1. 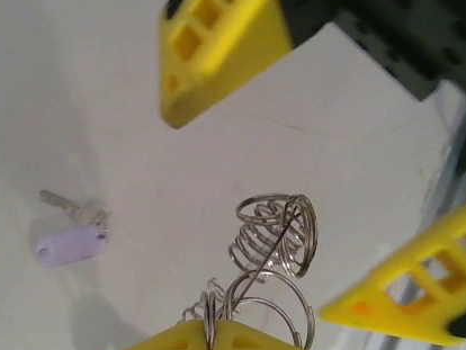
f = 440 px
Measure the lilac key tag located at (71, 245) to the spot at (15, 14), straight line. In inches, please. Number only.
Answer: 8.3
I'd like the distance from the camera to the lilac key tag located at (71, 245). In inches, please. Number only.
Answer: 11.7
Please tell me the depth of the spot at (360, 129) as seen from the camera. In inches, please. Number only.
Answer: 14.6
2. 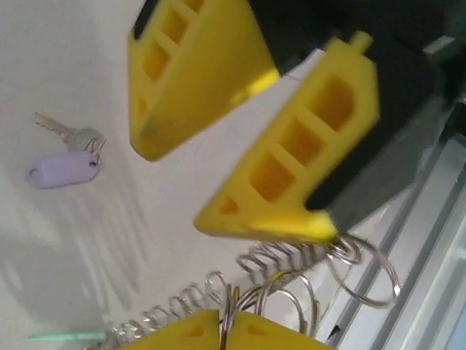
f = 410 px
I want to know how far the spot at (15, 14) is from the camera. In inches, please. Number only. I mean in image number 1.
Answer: 14.4
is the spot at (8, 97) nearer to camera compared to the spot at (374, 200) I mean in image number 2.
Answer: No.
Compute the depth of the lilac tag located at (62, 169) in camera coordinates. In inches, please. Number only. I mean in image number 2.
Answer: 10.8
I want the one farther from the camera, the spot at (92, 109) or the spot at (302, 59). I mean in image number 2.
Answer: spot at (92, 109)
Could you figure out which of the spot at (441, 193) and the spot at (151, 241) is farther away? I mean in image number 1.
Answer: spot at (441, 193)
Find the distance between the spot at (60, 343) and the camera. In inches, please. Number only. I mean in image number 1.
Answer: 10.9
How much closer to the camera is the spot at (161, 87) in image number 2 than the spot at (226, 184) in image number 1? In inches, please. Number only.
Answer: 8.4
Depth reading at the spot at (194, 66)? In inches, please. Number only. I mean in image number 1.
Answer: 5.9
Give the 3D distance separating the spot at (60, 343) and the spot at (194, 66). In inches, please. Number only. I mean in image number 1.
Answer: 8.6
